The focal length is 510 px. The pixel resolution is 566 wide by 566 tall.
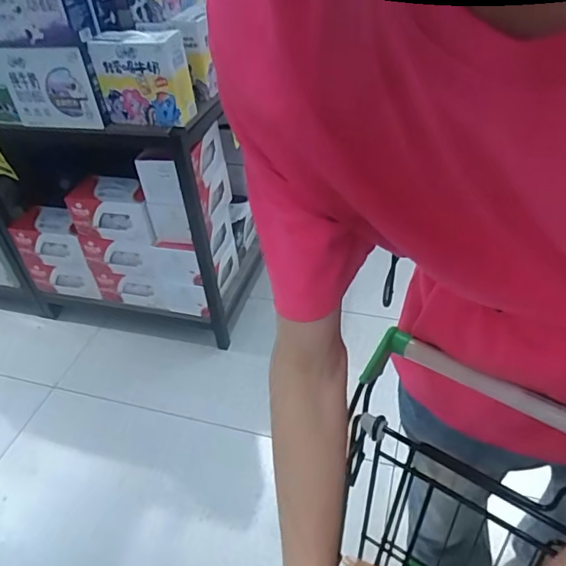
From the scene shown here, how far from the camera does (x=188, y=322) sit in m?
1.77

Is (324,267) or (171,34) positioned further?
(171,34)

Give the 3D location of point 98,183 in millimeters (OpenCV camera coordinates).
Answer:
(-584, -313, 1600)

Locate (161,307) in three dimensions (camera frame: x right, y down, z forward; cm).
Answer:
(-42.2, 8.6, 175.0)

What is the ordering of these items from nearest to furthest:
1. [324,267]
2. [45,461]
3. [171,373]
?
[324,267]
[45,461]
[171,373]

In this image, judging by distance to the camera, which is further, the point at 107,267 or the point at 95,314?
the point at 95,314

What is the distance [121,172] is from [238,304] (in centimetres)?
69.3

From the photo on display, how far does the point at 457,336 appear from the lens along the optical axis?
56.6cm

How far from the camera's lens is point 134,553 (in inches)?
52.60

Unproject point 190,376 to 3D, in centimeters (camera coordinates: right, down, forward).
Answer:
(-34.3, 34.6, 186.6)

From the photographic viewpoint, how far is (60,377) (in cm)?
184.7

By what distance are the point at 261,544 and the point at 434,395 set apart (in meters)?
0.91

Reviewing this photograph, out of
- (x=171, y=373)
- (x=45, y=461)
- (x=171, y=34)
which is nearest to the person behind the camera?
(x=171, y=34)

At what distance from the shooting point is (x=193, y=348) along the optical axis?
1920mm

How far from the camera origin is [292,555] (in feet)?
1.51

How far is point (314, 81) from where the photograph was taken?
28.9 centimetres

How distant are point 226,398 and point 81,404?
1.647 feet

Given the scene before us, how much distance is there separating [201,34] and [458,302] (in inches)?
45.33

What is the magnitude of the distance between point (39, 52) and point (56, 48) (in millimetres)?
46

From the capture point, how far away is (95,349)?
1.95 meters

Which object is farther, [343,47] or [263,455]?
[263,455]

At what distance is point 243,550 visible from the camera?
1.33 metres

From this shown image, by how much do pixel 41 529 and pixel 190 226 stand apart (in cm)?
96.0
